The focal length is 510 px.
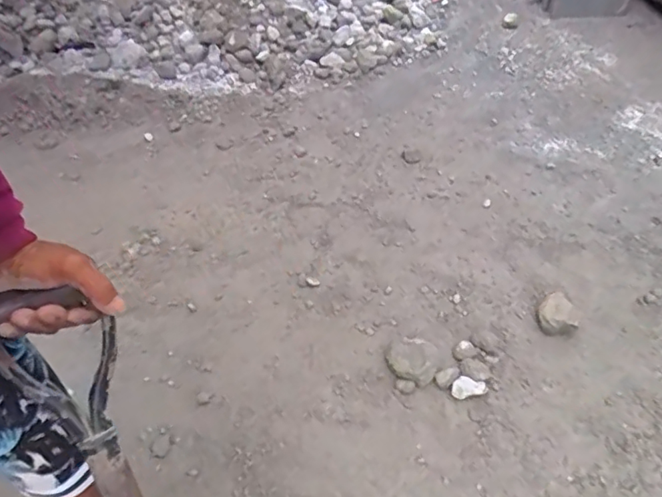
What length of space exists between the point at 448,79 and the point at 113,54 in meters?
1.531

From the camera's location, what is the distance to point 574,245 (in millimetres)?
1554

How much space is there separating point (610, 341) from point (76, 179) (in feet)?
6.145

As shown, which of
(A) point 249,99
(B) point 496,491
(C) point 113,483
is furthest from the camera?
(A) point 249,99

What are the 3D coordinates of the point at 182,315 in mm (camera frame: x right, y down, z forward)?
(-405, 183, 1400)

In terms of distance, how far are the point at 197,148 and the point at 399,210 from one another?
0.858 meters

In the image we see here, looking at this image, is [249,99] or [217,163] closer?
[217,163]

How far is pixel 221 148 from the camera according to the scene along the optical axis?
2017mm

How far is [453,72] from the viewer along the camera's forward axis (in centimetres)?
246.0

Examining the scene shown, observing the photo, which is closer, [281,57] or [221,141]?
[221,141]

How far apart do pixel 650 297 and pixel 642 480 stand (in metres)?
0.542

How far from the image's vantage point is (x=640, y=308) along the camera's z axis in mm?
1382

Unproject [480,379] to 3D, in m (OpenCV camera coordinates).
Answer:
(0.343, 0.300, 1.180)

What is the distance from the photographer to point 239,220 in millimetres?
1721

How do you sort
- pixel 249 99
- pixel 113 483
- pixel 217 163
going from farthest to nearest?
pixel 249 99 → pixel 217 163 → pixel 113 483

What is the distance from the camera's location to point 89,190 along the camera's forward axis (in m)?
1.899

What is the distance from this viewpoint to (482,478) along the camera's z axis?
106.8 centimetres

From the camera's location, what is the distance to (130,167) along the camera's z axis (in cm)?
194.0

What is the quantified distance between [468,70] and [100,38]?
1770 mm

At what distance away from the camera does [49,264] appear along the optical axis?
463mm

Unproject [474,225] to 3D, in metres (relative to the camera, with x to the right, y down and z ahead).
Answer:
(0.445, -0.072, 1.597)

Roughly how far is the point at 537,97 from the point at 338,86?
0.873 m

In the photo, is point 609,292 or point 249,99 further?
point 249,99
